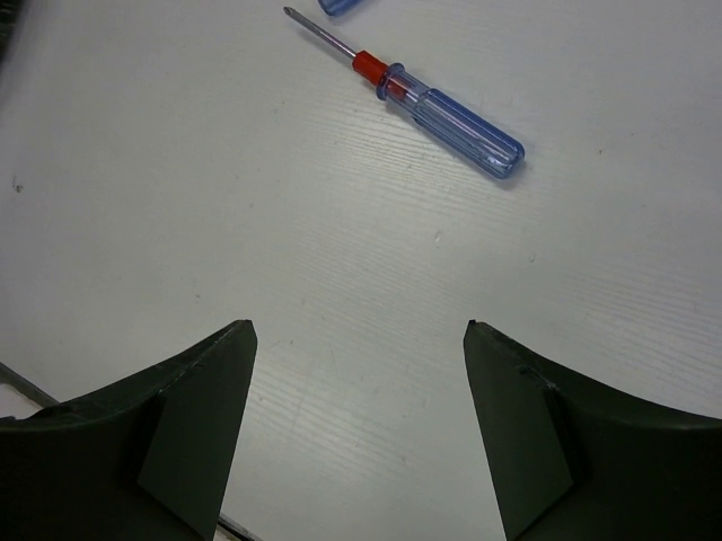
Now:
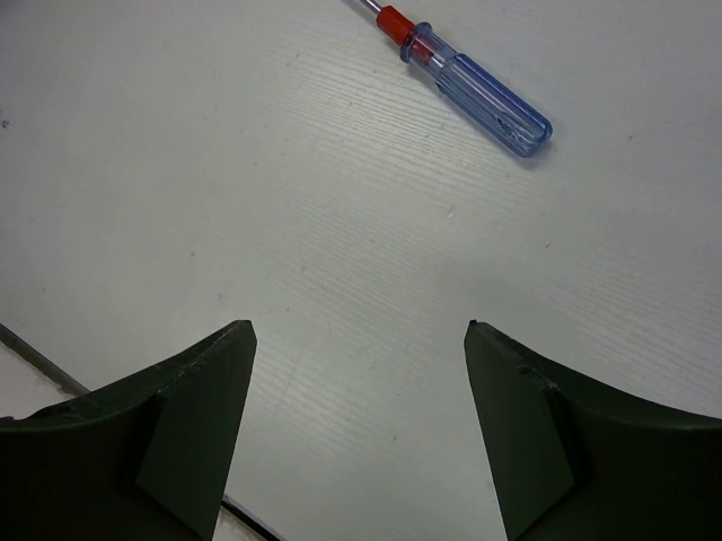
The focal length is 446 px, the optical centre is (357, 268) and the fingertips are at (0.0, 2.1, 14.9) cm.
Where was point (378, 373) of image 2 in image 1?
[382, 397]
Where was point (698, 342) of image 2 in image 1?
[688, 341]
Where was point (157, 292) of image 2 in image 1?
[166, 335]
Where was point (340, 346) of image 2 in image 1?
[343, 373]
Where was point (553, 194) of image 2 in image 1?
[532, 211]
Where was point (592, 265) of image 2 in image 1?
[577, 275]
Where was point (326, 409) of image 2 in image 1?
[335, 436]
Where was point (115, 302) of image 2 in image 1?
[127, 348]
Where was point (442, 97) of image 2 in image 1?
[420, 129]
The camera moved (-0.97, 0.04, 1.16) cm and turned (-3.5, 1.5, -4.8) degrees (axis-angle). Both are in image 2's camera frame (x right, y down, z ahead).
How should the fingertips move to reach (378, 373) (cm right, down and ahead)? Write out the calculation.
Match in image 1: (382, 397)
Lens distortion: small
Without the rotation = (382, 397) rotated by (3.5, -1.5, 4.8) degrees = (360, 369)
Shift in x = 360 − 378 = -18 px
Pixels from centre = 360 − 357 = 3 px
Depth = (focal length × move right − pixels from centre × move ahead) / shift = (446 × (-0.97) − 3 × 1.16) / (-18) = (-432.62 − 3.48) / (-18) = -436.1 / (-18) = 24.2 cm
Right of the camera = (x − centre x) × depth / focal length = (378 − 357) × 24.2 / 446 = 1.1 cm
Down from the camera = (y − centre y) × depth / focal length = (373 − 268) × 24.2 / 446 = 5.7 cm
From the fingertips = (right, down, depth) − fingertips = (1.1, 5.7, 24.2) − (0.0, 2.1, 14.9) = (1.1, 3.6, 9.3) cm
If I closed now, would that point be between the fingertips? no
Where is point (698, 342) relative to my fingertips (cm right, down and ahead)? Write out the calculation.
Match in image 1: (688, 341)
Lens distortion: small
Without the rotation = (688, 341) rotated by (3.5, -1.5, 4.8) degrees = (661, 338)
Shift in x = 661 − 698 = -37 px
Pixels from centre = 661 − 357 = 304 px
Depth = (focal length × move right − pixels from centre × move ahead) / shift = (446 × (-0.97) − 304 × 1.16) / (-37) = (-432.62 − 352.64) / (-37) = -785.26 / (-37) = 21.2 cm
Right of the camera ≈ 16.5 cm
Down from the camera ≈ 3.5 cm
From the fingertips = (right, down, depth) − fingertips = (16.5, 3.5, 21.2) − (0.0, 2.1, 14.9) = (16.5, 1.4, 6.3) cm
If I closed now, would that point be between the fingertips? no
